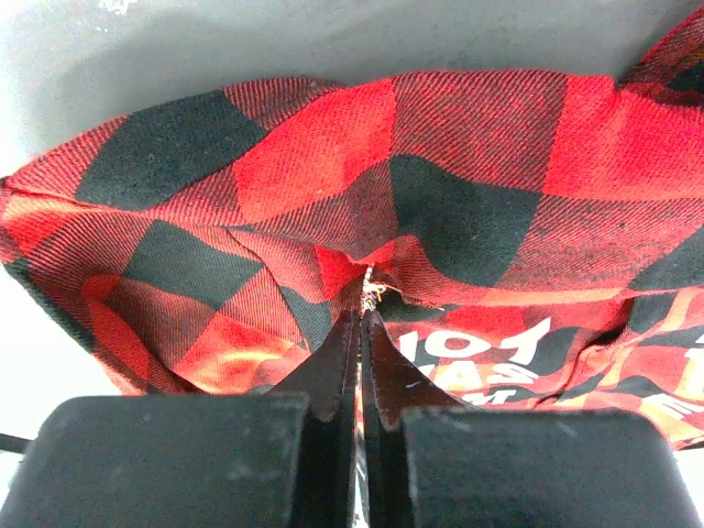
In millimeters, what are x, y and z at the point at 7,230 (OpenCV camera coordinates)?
(-78, -8, 95)

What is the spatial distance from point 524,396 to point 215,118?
0.875 feet

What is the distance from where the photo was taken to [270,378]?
0.696 feet

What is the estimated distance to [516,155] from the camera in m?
0.096

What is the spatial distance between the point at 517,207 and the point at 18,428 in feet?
1.079

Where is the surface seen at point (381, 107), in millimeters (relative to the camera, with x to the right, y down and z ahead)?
(5, -34, 92)

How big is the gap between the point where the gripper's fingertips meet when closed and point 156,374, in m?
0.090

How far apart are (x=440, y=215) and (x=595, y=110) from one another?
0.041 m

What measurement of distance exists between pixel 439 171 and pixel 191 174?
0.055 m

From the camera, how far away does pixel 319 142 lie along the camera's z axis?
0.091 meters

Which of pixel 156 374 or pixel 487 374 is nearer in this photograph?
pixel 156 374

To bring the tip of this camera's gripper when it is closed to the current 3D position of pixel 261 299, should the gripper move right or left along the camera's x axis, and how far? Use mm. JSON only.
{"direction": "left", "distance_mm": 39}

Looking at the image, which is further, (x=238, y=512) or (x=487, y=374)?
(x=487, y=374)

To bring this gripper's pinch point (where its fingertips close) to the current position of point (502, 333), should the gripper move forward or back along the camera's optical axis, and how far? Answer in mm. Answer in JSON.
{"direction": "forward", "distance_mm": 64}

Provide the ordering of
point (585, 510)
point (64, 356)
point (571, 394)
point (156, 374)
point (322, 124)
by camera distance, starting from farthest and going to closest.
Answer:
point (571, 394)
point (64, 356)
point (156, 374)
point (322, 124)
point (585, 510)

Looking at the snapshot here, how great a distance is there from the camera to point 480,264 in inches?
4.50

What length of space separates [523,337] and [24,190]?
0.208 meters

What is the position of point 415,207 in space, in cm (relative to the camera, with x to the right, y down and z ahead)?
(1.5, -1.5, 11.2)

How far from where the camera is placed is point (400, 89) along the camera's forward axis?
9.1 cm

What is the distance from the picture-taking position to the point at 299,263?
146 millimetres

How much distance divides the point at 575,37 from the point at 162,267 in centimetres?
14.5

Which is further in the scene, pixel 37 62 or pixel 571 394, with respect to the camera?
pixel 571 394

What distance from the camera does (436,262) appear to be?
122mm

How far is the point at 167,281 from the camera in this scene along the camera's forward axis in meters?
0.160

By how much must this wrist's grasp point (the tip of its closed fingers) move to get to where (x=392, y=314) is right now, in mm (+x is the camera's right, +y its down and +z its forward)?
(13, 1, 26)

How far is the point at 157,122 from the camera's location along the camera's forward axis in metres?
0.087

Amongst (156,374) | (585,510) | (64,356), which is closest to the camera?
(585,510)
